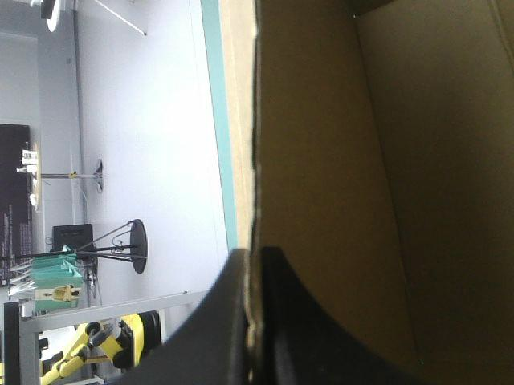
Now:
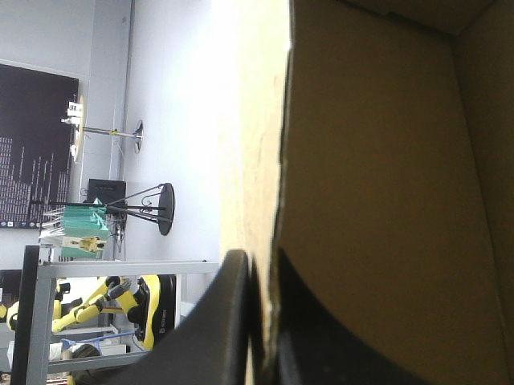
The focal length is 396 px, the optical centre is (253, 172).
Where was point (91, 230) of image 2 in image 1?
[64, 279]
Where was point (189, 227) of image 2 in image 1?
[165, 260]
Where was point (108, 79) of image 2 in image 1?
[61, 122]
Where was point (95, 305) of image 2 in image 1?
[78, 356]
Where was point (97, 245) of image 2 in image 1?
[72, 294]
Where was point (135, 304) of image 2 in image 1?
[119, 348]
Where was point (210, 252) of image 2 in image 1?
[189, 282]
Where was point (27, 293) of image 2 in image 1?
[10, 353]
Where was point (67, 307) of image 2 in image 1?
[49, 363]
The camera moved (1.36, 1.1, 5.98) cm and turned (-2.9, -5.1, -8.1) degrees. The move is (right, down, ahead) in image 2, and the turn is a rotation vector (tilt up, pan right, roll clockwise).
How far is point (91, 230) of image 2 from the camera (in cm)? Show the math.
Same point in image 1: (64, 279)
Lens distortion: small
Corrected for the turn = (64, 279) rotated by (2.9, 5.1, 8.1) degrees = (96, 230)
Shift in x = 96 - 91 = 5 px, too small to triangulate
Estimated depth ~ 287.3 cm
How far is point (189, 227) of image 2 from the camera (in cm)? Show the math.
Same point in image 1: (165, 260)
Lens distortion: small
Corrected for the turn = (165, 260) rotated by (2.9, 5.1, 8.1) degrees = (192, 228)
Shift in x = 192 - 189 = 3 px, too small to triangulate
Estimated depth ~ 281.4 cm
